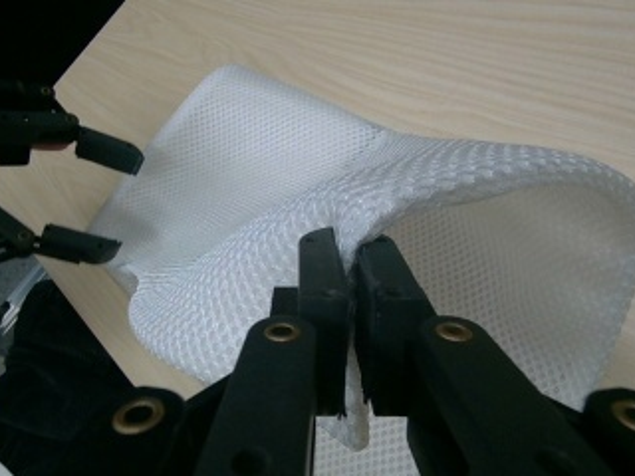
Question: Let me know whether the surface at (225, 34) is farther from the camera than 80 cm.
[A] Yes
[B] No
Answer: B

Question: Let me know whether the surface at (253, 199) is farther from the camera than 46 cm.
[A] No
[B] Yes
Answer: A

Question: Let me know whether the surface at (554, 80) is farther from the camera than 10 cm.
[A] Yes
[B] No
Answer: A

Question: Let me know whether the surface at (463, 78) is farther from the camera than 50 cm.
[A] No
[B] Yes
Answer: A

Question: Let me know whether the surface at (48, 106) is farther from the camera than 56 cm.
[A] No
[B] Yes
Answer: A

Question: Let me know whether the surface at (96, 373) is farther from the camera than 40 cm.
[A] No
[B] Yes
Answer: A

